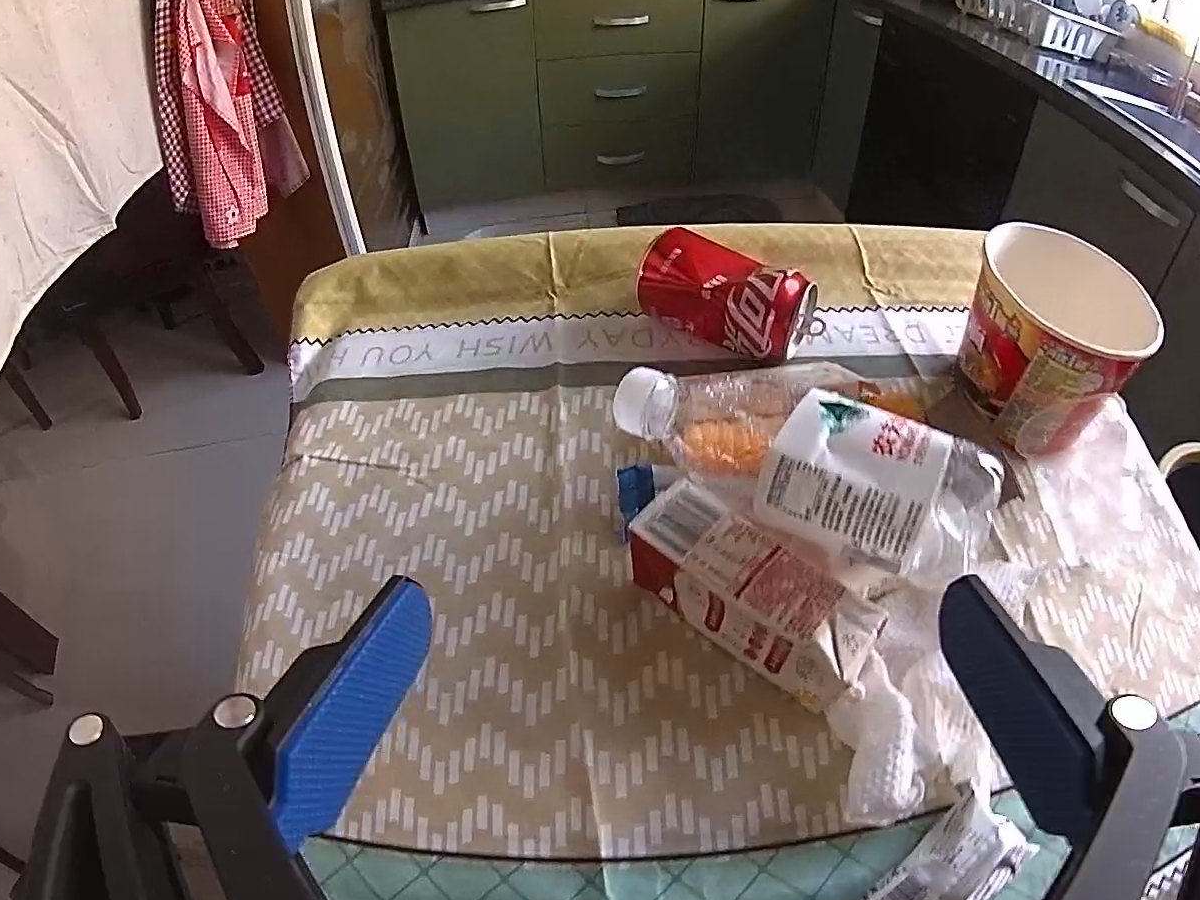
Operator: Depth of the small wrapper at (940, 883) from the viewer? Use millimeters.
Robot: 175
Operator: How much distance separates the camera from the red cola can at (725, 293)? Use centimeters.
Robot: 37.0
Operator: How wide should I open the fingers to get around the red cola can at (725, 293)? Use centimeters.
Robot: 6.3
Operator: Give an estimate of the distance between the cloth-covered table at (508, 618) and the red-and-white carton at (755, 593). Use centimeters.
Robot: 12.6
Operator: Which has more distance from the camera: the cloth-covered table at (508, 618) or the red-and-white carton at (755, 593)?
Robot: cloth-covered table
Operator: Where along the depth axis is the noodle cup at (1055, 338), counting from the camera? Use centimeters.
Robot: 28.7
